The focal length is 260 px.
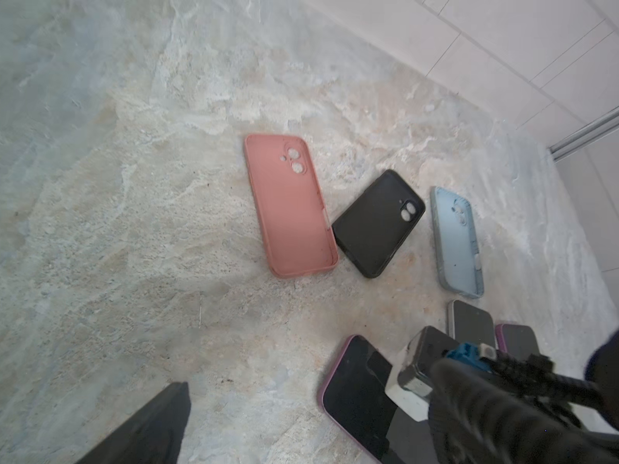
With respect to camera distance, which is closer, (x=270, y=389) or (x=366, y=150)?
(x=270, y=389)

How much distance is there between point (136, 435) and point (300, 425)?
171mm

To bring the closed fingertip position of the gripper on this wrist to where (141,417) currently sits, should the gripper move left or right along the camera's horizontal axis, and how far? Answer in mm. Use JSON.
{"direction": "left", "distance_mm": 47}

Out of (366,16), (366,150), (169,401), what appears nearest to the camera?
(169,401)

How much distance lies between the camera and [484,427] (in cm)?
5.9

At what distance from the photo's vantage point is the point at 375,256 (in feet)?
0.968

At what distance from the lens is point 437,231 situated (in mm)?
356

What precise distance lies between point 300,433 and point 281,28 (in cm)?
46.6

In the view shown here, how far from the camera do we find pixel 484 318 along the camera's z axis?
1.062 feet

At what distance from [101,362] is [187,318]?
0.183ft

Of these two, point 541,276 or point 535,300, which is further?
point 541,276

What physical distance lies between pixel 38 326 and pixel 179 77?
242 millimetres

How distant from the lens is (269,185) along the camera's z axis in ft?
0.896

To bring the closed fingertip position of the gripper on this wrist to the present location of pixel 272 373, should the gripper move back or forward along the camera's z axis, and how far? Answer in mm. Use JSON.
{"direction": "forward", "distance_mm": 116}

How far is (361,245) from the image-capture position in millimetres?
293

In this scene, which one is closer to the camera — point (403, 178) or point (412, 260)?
point (412, 260)

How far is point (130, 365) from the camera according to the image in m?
0.172

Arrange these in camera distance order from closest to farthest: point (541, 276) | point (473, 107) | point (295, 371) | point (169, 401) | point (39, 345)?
1. point (169, 401)
2. point (39, 345)
3. point (295, 371)
4. point (541, 276)
5. point (473, 107)

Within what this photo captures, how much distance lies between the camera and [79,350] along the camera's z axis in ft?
0.540

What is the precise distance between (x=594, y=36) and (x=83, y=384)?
2.809ft

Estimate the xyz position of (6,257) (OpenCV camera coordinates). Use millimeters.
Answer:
(-198, 15, 169)

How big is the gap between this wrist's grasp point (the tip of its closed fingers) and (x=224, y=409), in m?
0.130

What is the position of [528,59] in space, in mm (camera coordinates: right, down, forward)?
(432, -316, 531)

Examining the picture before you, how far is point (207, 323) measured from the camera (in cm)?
20.2

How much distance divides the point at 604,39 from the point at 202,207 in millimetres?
756

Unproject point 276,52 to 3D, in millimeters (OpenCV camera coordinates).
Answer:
(-45, -225, 364)

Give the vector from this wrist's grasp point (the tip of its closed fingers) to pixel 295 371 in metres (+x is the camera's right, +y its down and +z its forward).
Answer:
(-0.011, 0.055, 0.124)
